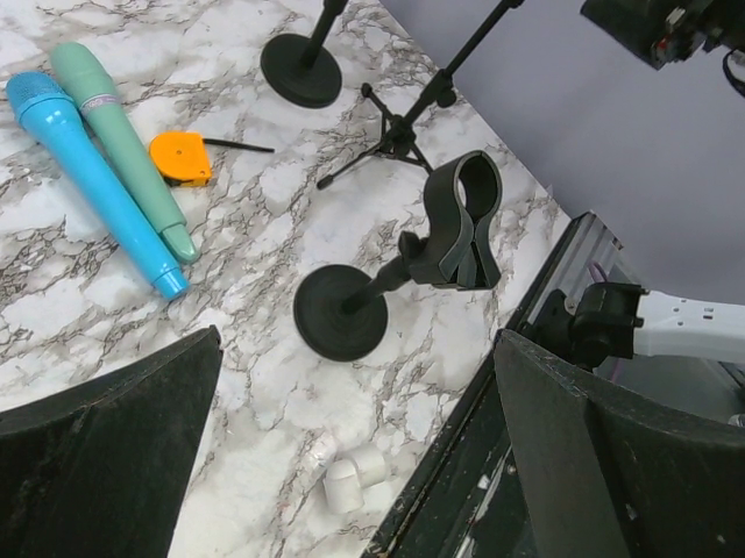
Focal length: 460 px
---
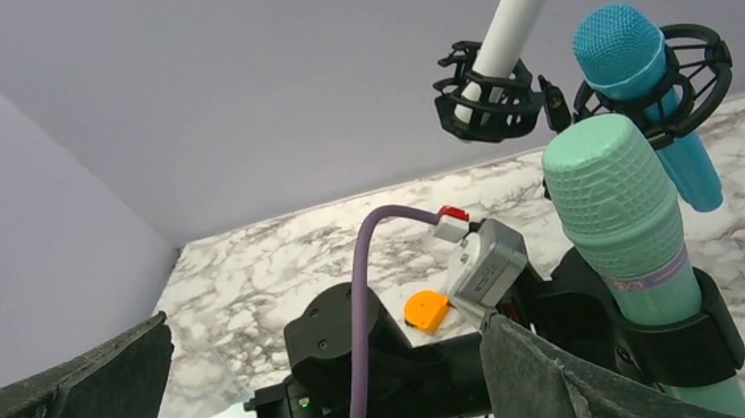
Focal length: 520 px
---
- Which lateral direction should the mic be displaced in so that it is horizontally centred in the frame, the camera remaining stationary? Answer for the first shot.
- right
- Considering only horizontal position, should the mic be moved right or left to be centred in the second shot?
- left
